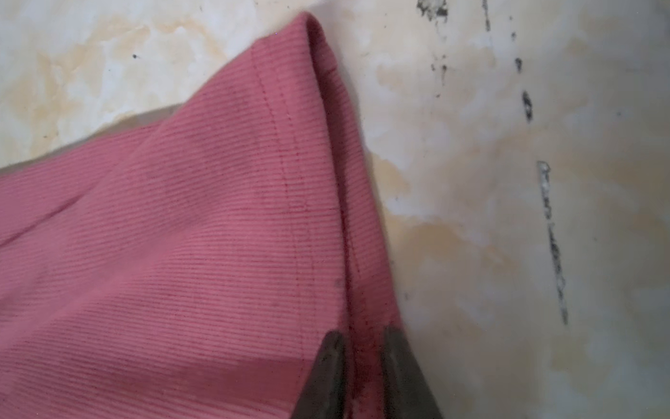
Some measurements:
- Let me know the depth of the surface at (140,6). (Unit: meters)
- Roughly 0.133 meters from the viewpoint.
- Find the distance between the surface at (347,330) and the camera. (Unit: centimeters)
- It's about 10.1 centimeters away.
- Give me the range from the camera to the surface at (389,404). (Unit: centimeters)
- Approximately 8.1 centimeters.
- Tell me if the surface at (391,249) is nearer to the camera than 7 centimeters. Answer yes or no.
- No.
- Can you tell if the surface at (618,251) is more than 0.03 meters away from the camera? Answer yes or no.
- Yes.
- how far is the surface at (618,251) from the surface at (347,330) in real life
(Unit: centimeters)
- Best guess: 7.8 centimeters.
